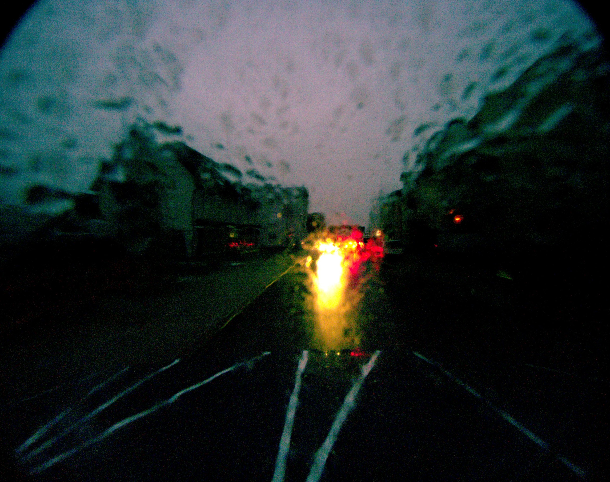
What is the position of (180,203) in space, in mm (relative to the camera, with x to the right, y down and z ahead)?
(-11480, -3654, 19604)

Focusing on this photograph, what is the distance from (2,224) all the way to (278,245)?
3083 cm

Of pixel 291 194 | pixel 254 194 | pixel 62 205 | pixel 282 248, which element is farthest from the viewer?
pixel 62 205

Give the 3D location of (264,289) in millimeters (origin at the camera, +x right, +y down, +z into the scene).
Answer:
(-1516, 1671, 7737)

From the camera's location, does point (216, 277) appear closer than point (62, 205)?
Yes

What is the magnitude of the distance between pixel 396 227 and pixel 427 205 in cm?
1032

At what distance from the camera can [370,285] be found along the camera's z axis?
27.6 feet

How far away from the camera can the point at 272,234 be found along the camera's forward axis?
128ft

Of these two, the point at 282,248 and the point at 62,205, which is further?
the point at 62,205

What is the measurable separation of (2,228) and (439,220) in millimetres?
24323

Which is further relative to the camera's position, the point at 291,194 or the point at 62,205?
the point at 62,205

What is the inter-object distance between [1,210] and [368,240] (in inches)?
1313

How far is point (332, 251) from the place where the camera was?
28.9m

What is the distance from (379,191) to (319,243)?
1248 inches

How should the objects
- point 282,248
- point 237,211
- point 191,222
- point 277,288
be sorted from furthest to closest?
point 282,248
point 237,211
point 191,222
point 277,288

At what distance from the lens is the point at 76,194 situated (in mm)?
48815

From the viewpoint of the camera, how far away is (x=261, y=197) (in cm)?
3872

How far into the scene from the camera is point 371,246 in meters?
30.2

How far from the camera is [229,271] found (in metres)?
12.3

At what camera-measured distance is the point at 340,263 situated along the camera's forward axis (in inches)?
673

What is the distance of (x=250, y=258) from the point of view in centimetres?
2080

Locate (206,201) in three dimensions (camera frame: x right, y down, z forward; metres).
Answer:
(-9.90, -4.14, 21.31)

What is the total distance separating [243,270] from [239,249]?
38.7ft
